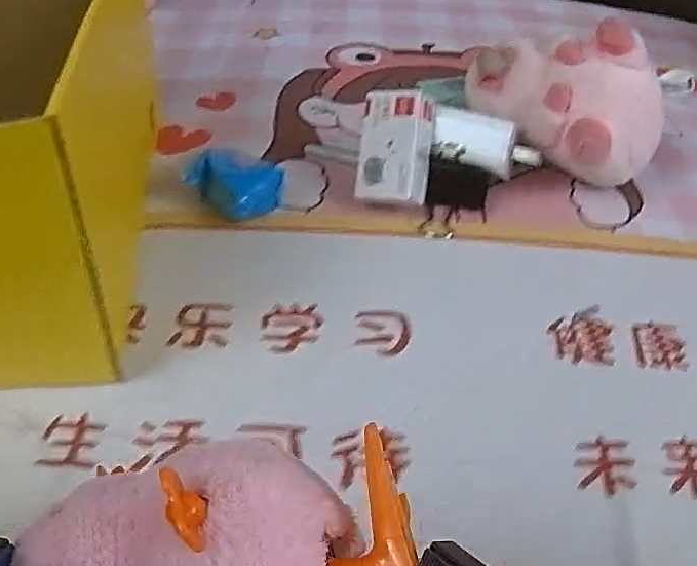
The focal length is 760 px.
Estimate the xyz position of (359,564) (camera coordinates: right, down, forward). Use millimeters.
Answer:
(3, 44, 115)

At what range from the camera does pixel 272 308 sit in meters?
0.329

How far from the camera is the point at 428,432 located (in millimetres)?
282

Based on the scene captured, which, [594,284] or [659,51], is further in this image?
[659,51]

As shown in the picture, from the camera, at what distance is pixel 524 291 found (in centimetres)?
34.4

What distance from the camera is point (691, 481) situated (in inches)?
10.58

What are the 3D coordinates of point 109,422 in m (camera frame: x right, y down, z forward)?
(-0.090, 0.053, 0.278)

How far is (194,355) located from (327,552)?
19.8 cm

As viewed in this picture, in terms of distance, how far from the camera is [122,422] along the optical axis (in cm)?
27.9

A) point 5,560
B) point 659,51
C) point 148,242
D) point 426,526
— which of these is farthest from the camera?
point 659,51

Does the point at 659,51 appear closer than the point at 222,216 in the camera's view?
No

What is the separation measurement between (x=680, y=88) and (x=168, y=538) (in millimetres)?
529

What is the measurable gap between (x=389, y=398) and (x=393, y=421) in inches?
0.44

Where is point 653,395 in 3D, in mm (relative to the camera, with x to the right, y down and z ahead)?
(128, 43, 300)

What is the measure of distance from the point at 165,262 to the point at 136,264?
14mm

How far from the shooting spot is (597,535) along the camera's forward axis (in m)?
0.251

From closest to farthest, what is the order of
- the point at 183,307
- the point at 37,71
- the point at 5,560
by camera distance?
the point at 5,560
the point at 183,307
the point at 37,71

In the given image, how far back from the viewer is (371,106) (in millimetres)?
378

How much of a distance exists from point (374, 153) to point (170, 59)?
0.220 metres

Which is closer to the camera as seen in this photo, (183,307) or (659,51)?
(183,307)

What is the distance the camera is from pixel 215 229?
1.207ft

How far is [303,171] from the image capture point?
41.1 cm

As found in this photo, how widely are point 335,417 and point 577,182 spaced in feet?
0.702
